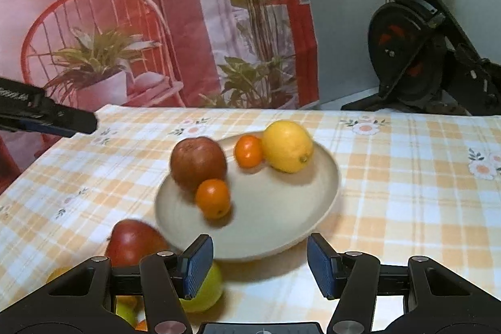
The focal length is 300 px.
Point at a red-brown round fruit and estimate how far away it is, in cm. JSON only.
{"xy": [198, 161], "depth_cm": 31.1}
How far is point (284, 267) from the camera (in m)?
0.250
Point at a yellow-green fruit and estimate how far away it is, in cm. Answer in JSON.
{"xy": [209, 292], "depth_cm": 21.0}
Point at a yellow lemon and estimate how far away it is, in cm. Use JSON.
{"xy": [288, 146], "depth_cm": 31.4}
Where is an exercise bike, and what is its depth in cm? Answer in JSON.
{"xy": [421, 53], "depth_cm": 104.6}
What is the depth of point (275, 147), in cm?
32.2
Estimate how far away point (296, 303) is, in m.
0.220
